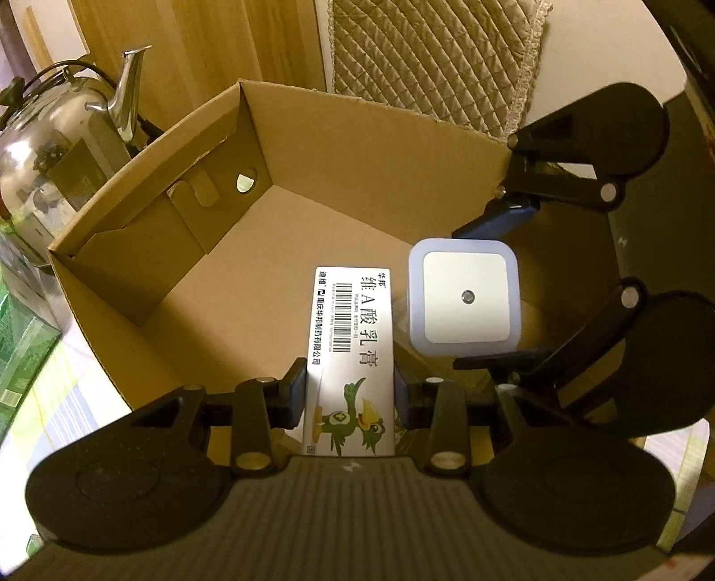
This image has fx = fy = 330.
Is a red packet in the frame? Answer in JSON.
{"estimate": false}
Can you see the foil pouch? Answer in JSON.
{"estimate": false}
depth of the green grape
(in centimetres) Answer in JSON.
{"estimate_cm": null}
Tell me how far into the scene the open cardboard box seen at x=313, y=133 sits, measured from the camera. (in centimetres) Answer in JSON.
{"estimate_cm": 24.8}
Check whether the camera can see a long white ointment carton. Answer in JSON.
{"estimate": true}
